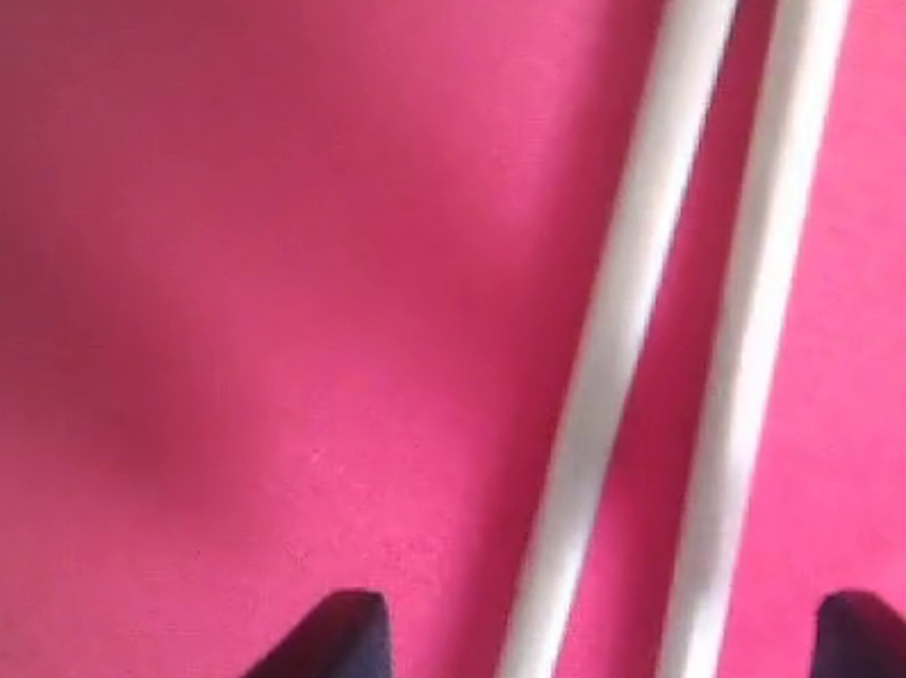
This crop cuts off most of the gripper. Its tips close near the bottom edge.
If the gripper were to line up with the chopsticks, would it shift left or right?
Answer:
I'm going with right.
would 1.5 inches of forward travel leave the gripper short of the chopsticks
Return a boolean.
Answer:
False
